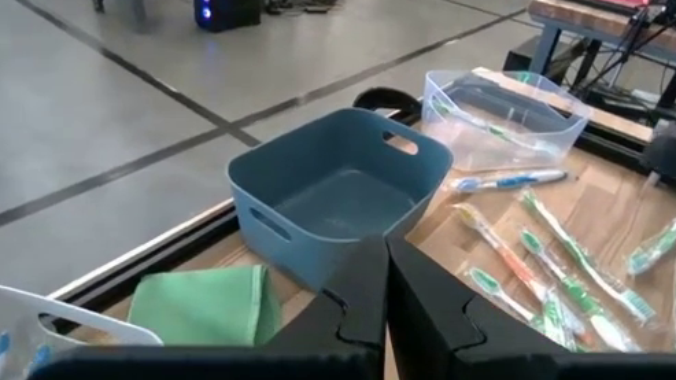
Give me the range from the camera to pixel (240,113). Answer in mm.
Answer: 2411mm
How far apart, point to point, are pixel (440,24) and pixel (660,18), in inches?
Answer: 117.3in
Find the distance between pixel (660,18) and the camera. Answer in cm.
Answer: 139.1cm
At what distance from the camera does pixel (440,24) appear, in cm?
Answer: 418.6cm
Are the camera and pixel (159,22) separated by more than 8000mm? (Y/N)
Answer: N
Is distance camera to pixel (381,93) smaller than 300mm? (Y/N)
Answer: N
